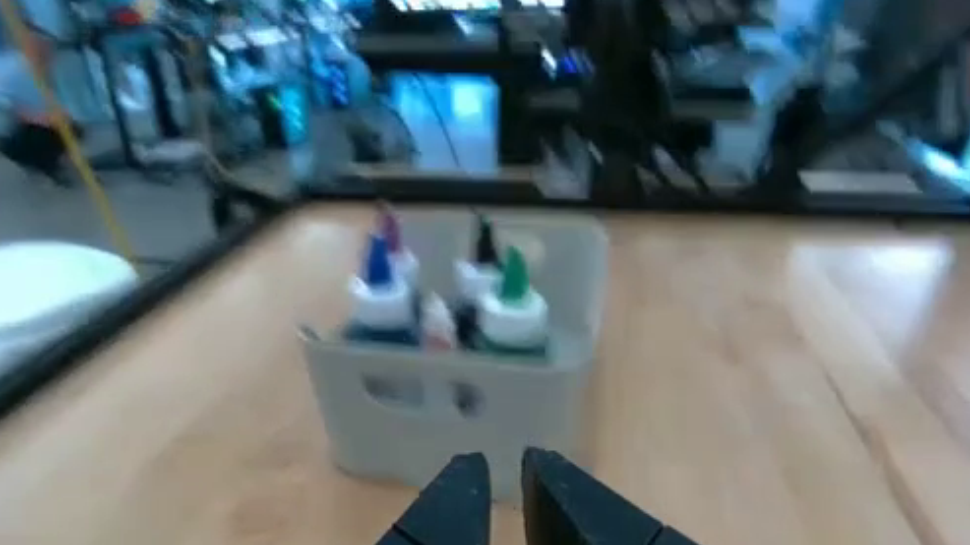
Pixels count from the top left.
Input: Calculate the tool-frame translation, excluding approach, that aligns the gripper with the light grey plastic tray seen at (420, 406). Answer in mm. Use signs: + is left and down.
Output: +20, +66
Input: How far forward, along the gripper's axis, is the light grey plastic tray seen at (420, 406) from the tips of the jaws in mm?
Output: 170
